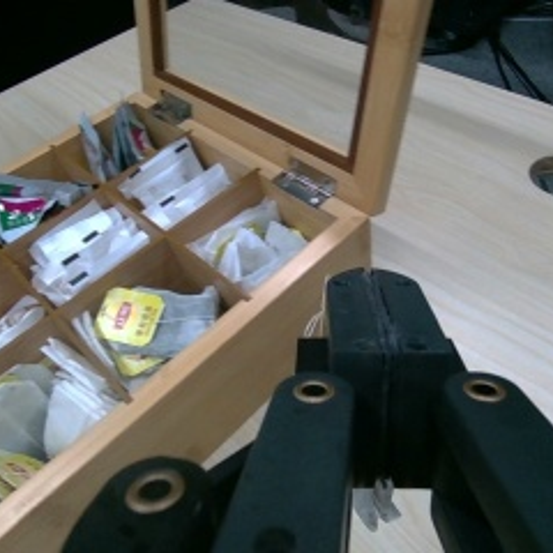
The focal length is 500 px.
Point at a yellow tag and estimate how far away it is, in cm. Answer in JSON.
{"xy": [130, 314], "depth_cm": 25.8}
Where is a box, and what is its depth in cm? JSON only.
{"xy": [176, 418], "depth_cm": 22.9}
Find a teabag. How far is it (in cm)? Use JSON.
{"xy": [102, 167], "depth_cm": 32.0}
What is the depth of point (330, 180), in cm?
28.3
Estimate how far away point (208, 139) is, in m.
0.329
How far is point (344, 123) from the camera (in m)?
0.287
